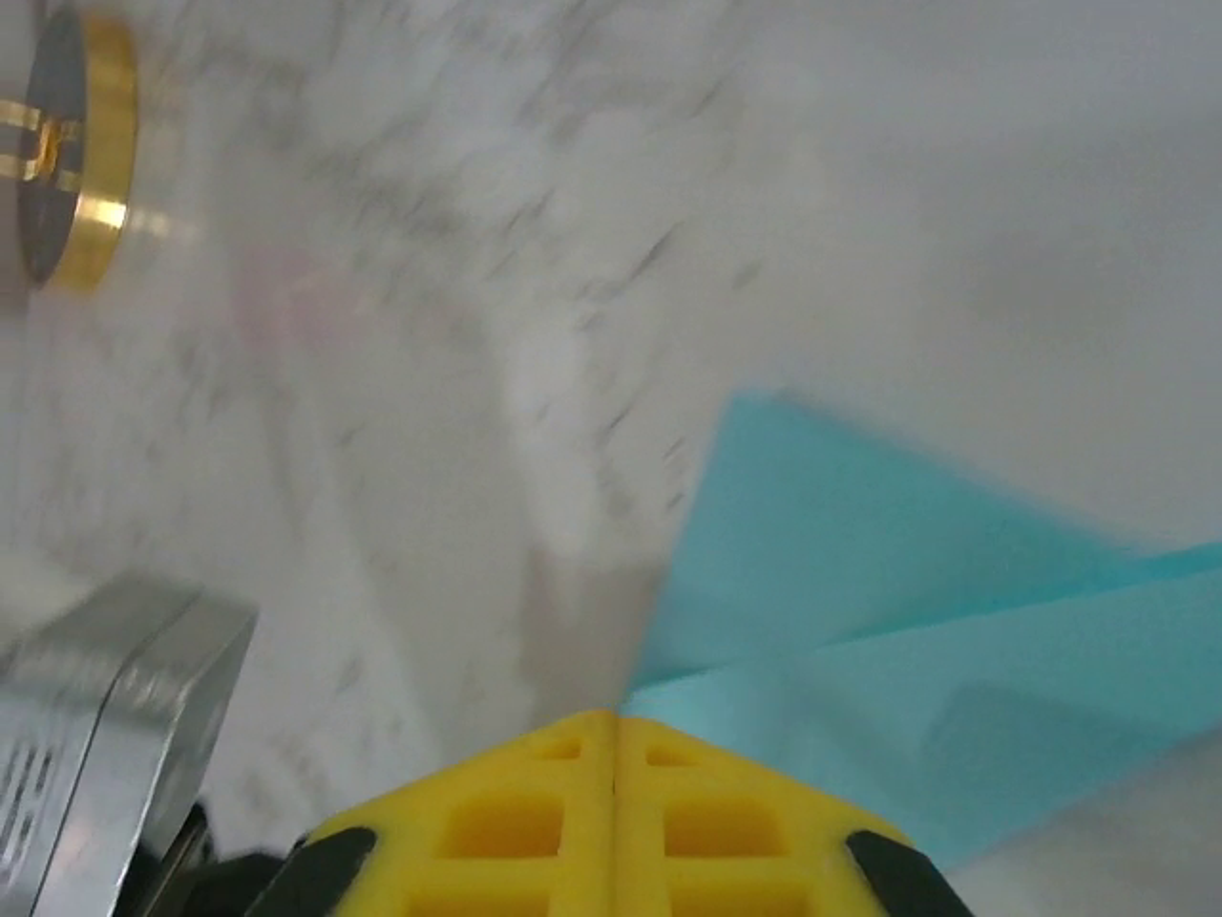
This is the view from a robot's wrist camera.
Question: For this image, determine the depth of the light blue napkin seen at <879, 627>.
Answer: around 120 mm

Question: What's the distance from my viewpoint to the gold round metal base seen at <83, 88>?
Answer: around 367 mm

